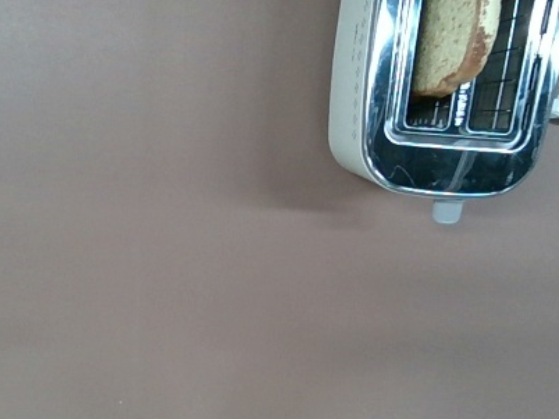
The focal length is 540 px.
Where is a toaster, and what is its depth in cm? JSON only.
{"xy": [466, 145], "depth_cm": 43.9}
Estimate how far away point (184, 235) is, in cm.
64.3
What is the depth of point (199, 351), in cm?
67.9
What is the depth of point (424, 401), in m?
0.694
